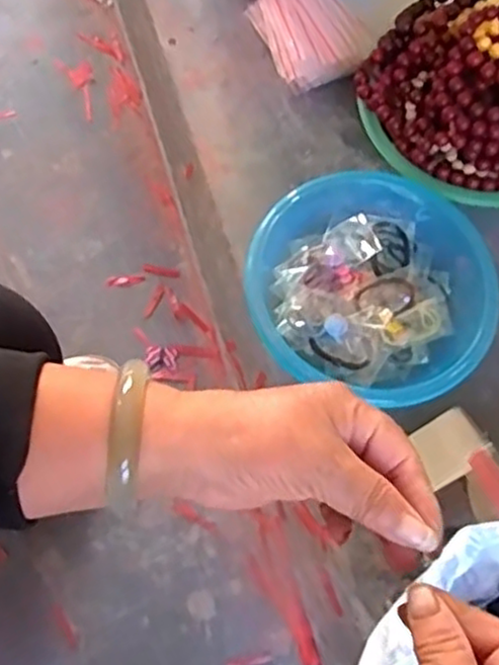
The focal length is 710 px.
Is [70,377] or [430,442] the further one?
[430,442]

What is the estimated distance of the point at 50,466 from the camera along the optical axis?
0.316 metres

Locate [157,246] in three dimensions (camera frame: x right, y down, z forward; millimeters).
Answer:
(-123, -114, 925)

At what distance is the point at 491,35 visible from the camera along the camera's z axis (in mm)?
679

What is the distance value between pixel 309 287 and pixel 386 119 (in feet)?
0.595

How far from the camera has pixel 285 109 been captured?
795mm

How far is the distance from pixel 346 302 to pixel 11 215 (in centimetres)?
49.7

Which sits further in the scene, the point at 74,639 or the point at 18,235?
the point at 18,235

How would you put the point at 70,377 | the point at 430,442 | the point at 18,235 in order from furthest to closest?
the point at 18,235 > the point at 430,442 > the point at 70,377

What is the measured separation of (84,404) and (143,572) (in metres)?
0.538

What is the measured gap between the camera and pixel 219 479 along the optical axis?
32.2cm

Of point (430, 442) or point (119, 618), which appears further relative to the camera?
point (119, 618)

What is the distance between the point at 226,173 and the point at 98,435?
499 mm

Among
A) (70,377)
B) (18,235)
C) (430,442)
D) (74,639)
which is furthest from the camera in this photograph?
(18,235)

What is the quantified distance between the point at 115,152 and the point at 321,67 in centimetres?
32.4

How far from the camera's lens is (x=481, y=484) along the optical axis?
69.4cm

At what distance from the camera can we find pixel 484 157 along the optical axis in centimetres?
69.2

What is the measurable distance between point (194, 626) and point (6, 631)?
0.683ft

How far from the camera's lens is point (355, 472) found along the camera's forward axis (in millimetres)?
317

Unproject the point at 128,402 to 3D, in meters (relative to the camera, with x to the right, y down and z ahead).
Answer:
(-0.057, 0.032, 0.327)

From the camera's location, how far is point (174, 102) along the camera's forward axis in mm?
808

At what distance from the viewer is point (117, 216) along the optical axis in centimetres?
93.3

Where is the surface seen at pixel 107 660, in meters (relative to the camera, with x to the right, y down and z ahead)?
(-0.157, 0.358, 0.774)
